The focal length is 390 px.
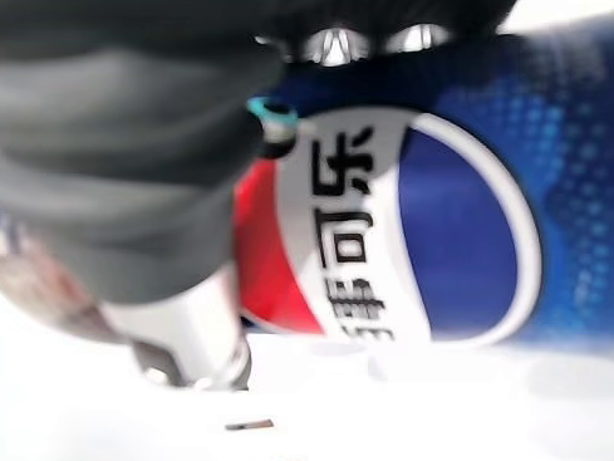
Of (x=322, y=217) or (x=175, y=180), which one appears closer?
(x=175, y=180)

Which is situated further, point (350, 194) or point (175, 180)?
point (350, 194)

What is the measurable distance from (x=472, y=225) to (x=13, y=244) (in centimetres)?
10.0

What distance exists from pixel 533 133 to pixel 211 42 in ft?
0.157

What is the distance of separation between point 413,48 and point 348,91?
19mm

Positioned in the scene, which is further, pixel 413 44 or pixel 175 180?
pixel 413 44

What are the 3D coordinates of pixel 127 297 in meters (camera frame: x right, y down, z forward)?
(-0.029, 0.011, 0.064)

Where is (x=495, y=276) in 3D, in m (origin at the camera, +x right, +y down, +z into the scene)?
(0.031, 0.008, 0.065)

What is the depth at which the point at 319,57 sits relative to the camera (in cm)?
9.0

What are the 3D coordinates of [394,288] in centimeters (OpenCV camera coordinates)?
(1.6, 1.1, 7.2)

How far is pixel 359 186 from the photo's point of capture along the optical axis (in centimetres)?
7.0

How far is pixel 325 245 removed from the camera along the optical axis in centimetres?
7.4

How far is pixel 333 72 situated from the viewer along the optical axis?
8.1cm

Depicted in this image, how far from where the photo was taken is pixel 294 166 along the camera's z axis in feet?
0.245

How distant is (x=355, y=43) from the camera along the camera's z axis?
3.20 inches

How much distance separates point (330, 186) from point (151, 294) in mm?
36

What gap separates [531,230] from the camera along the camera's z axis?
6.1 centimetres

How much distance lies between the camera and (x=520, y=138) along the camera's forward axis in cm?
6.2

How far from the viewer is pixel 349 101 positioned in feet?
0.241

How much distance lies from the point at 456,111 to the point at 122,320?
6.7 cm

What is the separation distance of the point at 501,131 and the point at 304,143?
0.108 ft
